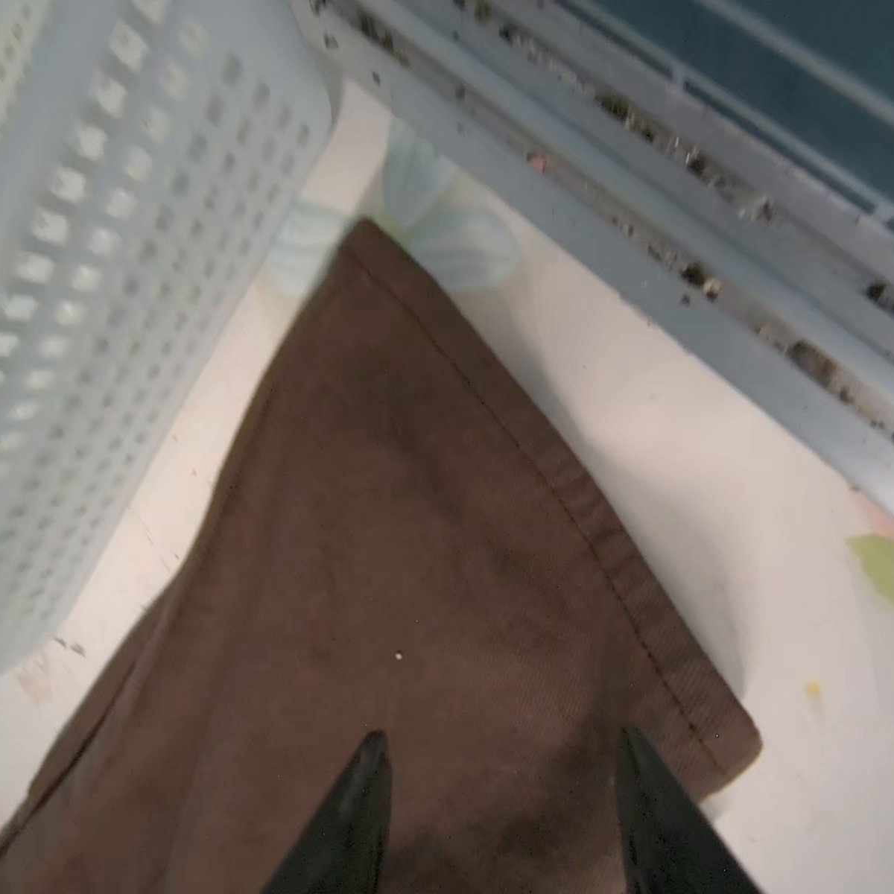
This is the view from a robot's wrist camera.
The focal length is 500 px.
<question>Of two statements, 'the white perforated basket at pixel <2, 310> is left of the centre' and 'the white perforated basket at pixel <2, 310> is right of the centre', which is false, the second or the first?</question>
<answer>the second</answer>
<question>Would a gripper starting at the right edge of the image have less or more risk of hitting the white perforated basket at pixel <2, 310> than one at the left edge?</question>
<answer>less</answer>
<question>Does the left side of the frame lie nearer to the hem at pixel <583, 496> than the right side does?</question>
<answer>no</answer>
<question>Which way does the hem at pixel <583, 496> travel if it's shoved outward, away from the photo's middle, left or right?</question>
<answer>right</answer>
